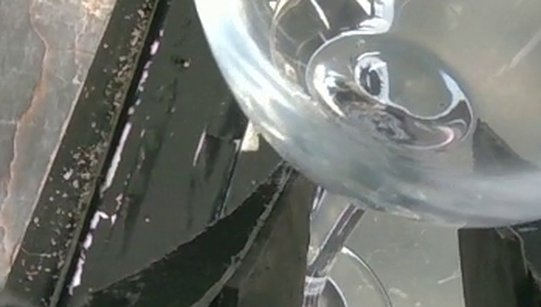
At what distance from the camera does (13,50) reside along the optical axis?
0.315 m

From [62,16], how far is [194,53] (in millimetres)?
64

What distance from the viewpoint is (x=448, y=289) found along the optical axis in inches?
17.51

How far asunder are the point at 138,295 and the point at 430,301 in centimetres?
38.4

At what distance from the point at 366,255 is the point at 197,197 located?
4.53 inches

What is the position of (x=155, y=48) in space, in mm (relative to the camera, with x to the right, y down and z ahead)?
(-55, -52, 345)

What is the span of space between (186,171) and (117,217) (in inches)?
1.55

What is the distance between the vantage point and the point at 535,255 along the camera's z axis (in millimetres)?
86

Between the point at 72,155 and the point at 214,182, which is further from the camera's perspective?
the point at 214,182

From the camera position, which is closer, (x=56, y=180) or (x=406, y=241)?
(x=56, y=180)

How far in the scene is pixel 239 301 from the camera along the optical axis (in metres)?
0.078

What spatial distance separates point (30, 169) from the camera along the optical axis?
0.323 metres

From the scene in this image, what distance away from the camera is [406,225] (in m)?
0.426

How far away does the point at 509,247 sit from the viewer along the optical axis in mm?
90

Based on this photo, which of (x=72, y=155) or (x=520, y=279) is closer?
(x=520, y=279)

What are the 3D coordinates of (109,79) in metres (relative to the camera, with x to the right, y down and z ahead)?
(-0.075, -0.036, 0.337)

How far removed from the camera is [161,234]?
0.352 m
